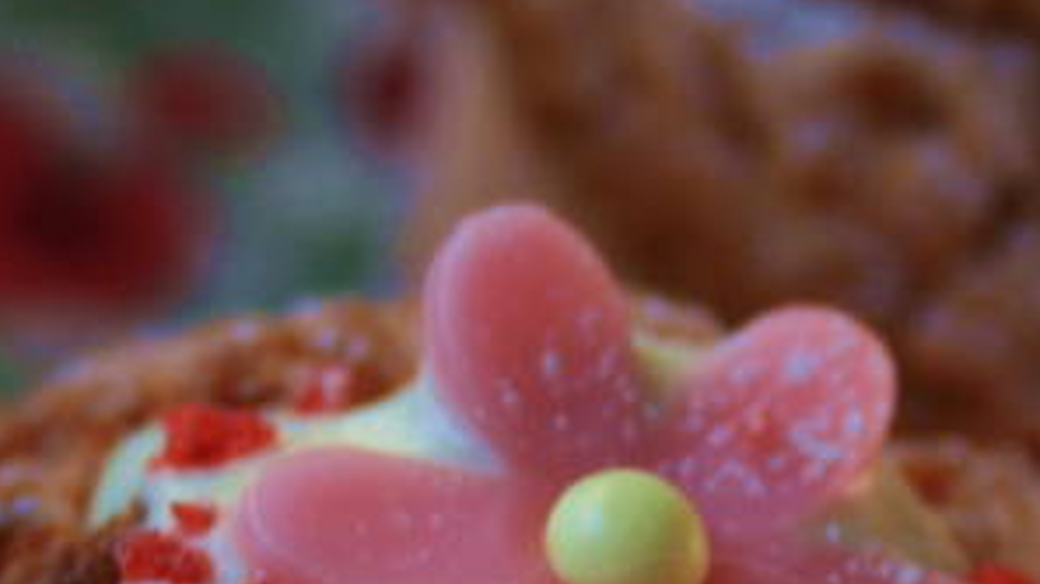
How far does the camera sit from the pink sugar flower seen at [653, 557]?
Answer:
231 millimetres, roughly.
